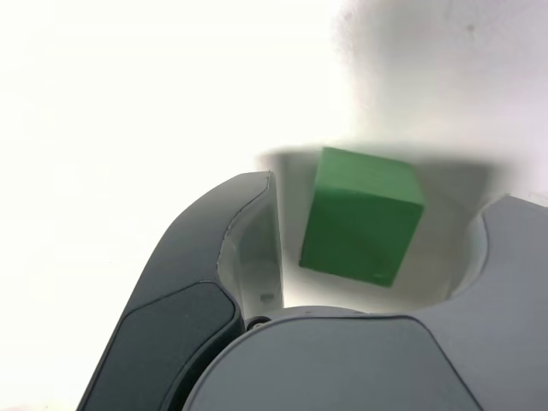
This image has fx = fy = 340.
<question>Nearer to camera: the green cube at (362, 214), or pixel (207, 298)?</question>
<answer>Pixel (207, 298).</answer>
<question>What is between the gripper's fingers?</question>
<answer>A green cube</answer>
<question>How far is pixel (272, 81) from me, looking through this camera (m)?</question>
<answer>0.142 m.</answer>
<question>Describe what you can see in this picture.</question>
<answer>A green cube sits on a pale, brightly lit surface, between the dark grey fingers of a gripper. The left side of the view is washed out by bright light, and there is soft shadow around the cube.</answer>
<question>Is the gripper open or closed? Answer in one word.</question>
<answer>Open</answer>
